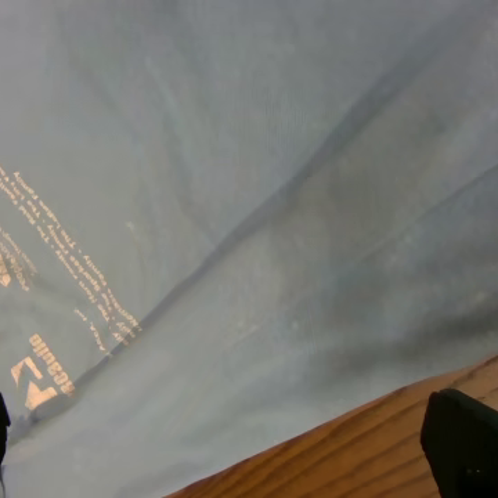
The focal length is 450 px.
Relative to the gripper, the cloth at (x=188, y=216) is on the left.
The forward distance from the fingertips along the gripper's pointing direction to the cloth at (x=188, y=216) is 138 millimetres.
